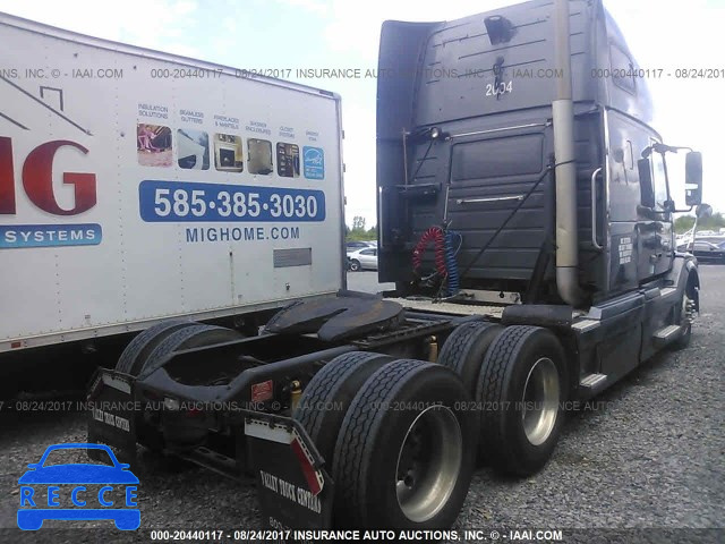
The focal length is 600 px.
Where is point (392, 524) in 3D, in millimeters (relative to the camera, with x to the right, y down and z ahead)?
(142, 1192, 2857)

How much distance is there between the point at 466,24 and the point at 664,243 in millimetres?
3360

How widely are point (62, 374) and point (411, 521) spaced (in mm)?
3828

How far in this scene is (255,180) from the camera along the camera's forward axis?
640 centimetres

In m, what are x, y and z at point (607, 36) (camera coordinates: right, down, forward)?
(2.18, -2.09, 5.38)

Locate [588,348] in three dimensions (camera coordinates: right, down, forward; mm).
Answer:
(1827, 618, 4883)

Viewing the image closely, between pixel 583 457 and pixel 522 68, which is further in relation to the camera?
pixel 522 68

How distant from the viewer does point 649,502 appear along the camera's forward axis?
3.64 m

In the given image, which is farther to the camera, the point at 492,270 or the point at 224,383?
the point at 492,270

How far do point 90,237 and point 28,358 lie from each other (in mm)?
1133

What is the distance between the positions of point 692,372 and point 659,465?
3026 mm

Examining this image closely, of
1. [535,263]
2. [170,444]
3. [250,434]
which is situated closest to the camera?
[250,434]

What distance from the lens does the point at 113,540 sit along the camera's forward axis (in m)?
3.33

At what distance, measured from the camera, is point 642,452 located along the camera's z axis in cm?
441

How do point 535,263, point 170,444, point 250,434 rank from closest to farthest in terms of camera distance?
point 250,434 < point 170,444 < point 535,263

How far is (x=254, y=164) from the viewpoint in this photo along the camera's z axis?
6375 mm

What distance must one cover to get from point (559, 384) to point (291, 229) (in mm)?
3540

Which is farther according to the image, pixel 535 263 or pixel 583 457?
pixel 535 263

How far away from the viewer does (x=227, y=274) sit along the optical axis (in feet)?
20.2

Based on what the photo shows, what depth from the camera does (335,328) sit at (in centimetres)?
393

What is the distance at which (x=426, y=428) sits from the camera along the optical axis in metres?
3.33

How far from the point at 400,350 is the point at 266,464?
1.59 meters

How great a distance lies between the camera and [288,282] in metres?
6.84
